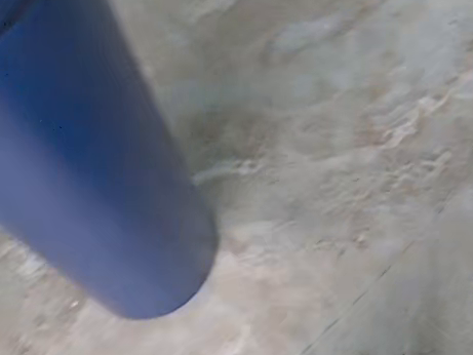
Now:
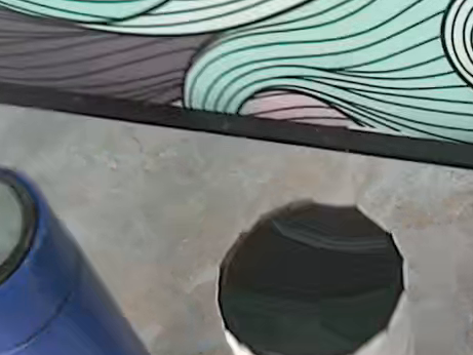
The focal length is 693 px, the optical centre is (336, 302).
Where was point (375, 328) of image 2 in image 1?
moved
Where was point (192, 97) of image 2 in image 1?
out of view
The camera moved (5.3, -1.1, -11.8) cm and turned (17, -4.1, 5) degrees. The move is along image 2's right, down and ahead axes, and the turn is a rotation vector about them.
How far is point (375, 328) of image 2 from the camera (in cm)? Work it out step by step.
In image 1: it moved, so can't triangulate
Estimated depth: about 21.0 cm
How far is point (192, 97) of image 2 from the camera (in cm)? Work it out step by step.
In image 1: out of view, so can't triangulate
Estimated depth: about 60.4 cm
